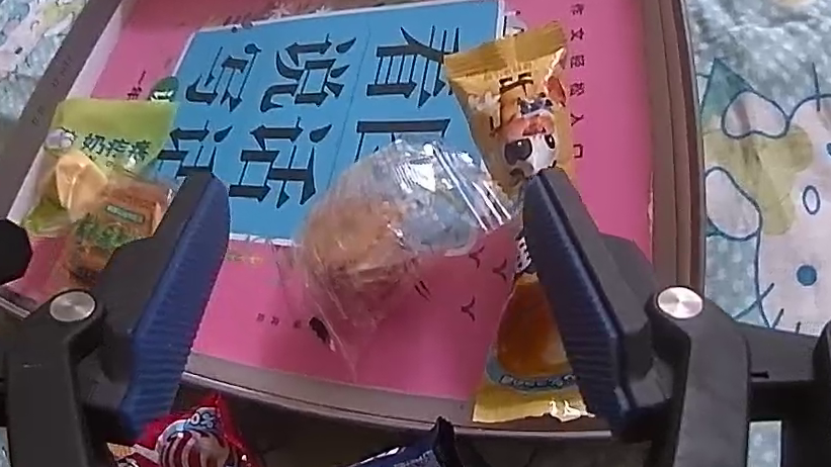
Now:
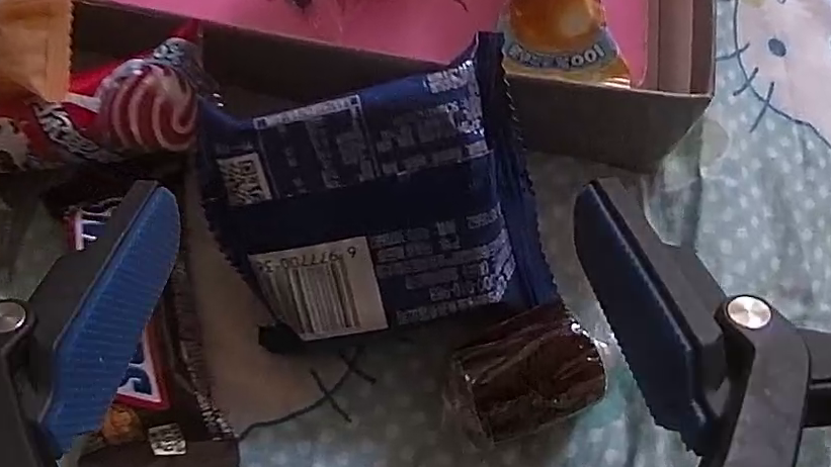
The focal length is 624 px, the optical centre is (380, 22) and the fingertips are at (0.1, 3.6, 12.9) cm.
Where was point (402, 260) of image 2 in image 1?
out of view
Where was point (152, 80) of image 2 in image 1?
[193, 441]
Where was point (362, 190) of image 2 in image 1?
out of view
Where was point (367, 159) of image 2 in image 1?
out of view
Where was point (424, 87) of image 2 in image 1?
out of view
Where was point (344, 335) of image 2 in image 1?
out of view
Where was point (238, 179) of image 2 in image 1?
out of view
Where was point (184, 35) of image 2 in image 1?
[213, 404]
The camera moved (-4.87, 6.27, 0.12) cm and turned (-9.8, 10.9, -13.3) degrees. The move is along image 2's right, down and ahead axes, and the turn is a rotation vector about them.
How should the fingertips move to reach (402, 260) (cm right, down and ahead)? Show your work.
In image 1: out of view, so can't triangulate
Estimated depth ≈ 12.0 cm
Right of the camera ≈ 0.4 cm
Down from the camera ≈ 4.8 cm
From the fingertips = (right, down, depth) − fingertips = (0.4, 4.8, 12.0) − (0.1, 3.6, 12.9) = (0.3, 1.2, -0.9) cm
Is that point where the fingertips would close? yes
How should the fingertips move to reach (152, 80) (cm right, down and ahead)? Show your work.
In image 1: (193, 441)
Lens distortion: too large to triangulate
Estimated depth ≈ 14.4 cm
Right of the camera ≈ -5.5 cm
Down from the camera ≈ 1.4 cm
From the fingertips = (right, down, depth) − fingertips = (-5.5, 1.4, 14.4) − (0.1, 3.6, 12.9) = (-5.6, -2.2, 1.5) cm
Is that point where the fingertips would close? no
